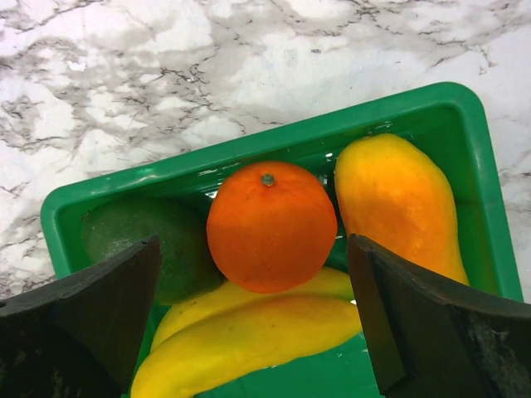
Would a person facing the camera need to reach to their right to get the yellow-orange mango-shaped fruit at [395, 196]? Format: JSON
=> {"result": "no"}
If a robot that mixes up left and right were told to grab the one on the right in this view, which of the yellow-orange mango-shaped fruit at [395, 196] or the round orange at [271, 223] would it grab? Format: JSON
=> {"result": "the round orange"}
